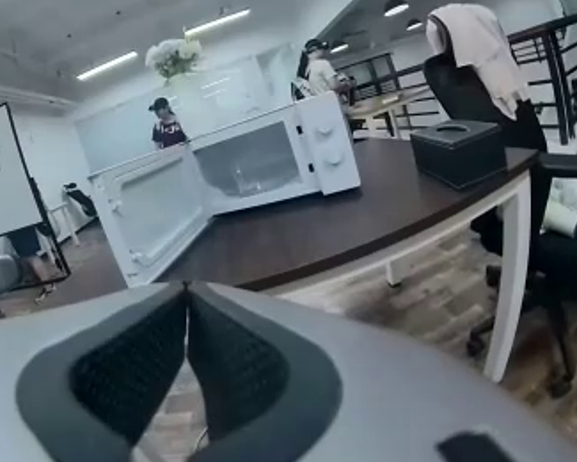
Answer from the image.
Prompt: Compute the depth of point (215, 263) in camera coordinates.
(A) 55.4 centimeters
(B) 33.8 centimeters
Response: (A) 55.4 centimeters

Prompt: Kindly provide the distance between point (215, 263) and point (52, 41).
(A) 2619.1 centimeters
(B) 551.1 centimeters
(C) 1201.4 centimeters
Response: (B) 551.1 centimeters

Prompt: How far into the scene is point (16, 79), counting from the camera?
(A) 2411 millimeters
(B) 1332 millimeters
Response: (A) 2411 millimeters

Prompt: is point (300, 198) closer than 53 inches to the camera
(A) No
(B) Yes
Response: (B) Yes

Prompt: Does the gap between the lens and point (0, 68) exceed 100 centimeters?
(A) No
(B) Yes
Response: (B) Yes

